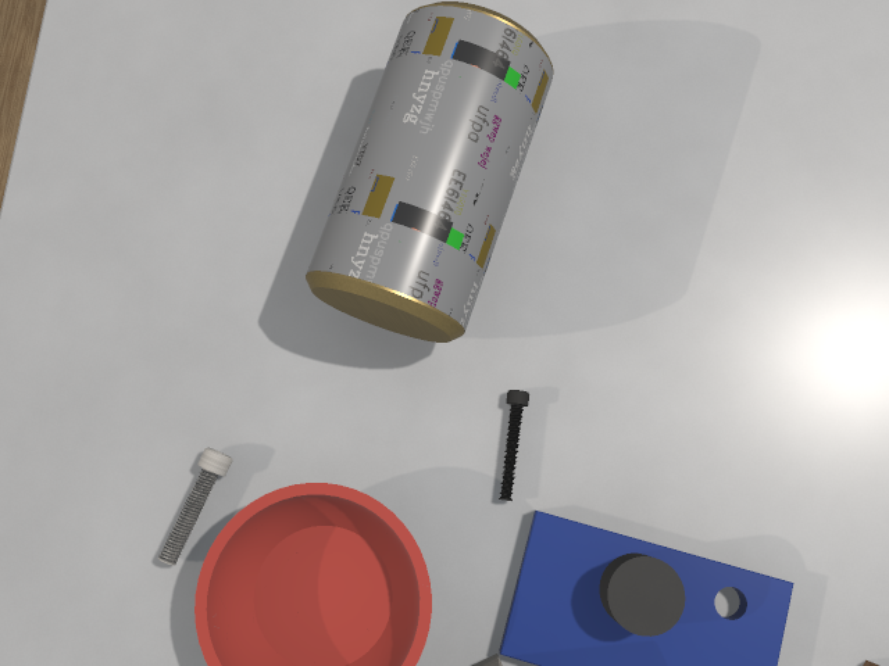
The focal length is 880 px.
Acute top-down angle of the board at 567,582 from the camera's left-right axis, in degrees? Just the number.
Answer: 16
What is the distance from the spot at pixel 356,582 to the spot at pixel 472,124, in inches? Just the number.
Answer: 7.3
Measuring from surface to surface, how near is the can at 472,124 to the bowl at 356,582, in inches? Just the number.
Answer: 2.6
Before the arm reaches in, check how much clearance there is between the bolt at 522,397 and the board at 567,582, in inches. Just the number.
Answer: 0.4
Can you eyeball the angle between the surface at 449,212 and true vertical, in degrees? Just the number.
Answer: 62
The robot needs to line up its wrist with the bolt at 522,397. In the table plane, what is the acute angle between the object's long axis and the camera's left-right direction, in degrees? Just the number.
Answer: 82
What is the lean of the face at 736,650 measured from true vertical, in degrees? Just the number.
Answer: 90
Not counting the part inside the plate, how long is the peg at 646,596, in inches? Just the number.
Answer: 0.8
